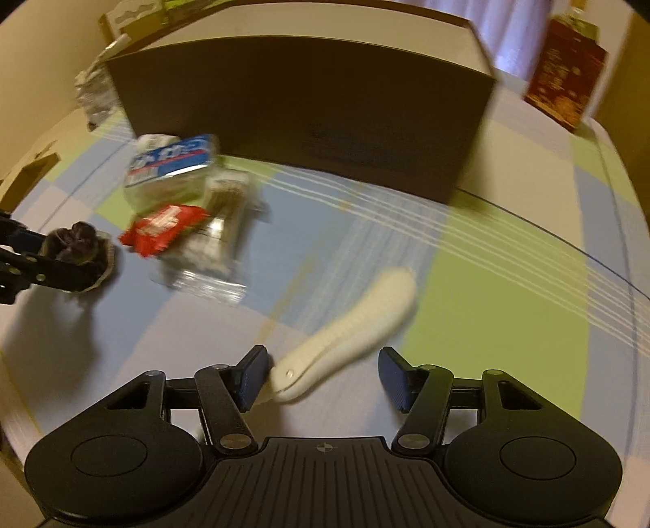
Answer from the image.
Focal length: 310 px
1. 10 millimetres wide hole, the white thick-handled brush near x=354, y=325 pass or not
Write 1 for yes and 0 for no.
0
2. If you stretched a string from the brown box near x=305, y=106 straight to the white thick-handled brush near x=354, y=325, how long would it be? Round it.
16 centimetres
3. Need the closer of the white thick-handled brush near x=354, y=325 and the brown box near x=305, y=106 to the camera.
the white thick-handled brush
